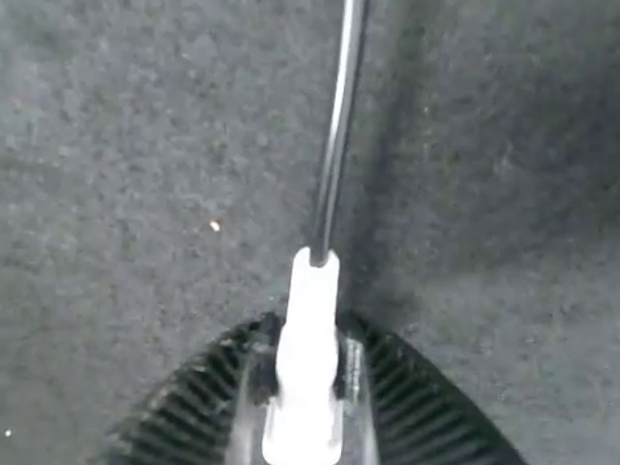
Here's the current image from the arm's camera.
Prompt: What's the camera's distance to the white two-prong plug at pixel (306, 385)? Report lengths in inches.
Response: ~4.7 in

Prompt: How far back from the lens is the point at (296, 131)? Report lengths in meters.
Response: ~0.108 m

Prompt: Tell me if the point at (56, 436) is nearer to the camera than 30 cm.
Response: yes

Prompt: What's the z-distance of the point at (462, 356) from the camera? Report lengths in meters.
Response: ~0.141 m

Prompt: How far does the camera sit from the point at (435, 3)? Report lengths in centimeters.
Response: ~9.3 cm

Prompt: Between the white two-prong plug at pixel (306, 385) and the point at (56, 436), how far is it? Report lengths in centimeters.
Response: ~8.6 cm

